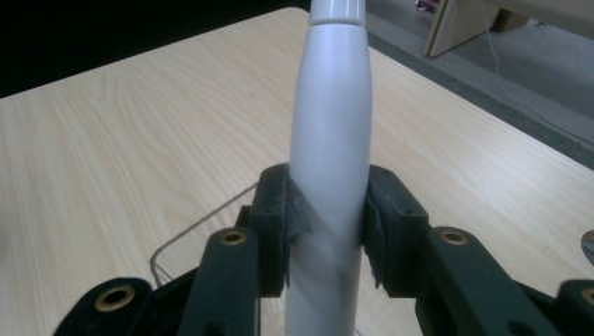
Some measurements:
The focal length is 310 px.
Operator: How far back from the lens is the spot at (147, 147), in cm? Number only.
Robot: 32.5
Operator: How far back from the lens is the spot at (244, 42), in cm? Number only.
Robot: 46.4
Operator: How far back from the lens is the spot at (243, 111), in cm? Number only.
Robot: 36.1
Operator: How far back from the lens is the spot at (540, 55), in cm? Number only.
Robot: 150.2
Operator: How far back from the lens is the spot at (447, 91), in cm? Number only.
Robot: 38.1
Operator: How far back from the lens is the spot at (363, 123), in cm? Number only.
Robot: 8.7
